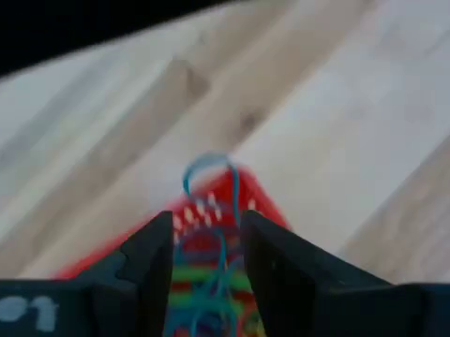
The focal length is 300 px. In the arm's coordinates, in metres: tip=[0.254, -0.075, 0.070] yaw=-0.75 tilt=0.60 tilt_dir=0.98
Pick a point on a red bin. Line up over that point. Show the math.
Red bin: pixel (209, 211)
Going straight down, the gripper lands at: (213, 233)
Error right in the picture: about -0.002 m
Error up in the picture: about 0.014 m
Picture right, in the arm's axes = (cos(yaw), sin(yaw)) = (cos(-0.75), sin(-0.75)) = (0.732, -0.682)
Picture up, in the arm's axes = (-sin(yaw), cos(yaw)) = (0.682, 0.732)
Move = error right * picture right + error up * picture up = -0.002 * (0.732, -0.682) + 0.014 * (0.682, 0.732) = (0.008, 0.012) m
Goal = tip + move = (0.254, -0.075) + (0.008, 0.012) = (0.262, -0.063) m
Length of the move = sqrt(0.008^2 + 0.012^2) = 0.014 m
Lined up to begin with (within 0.02 m)? 0.014 < 0.02, so yes
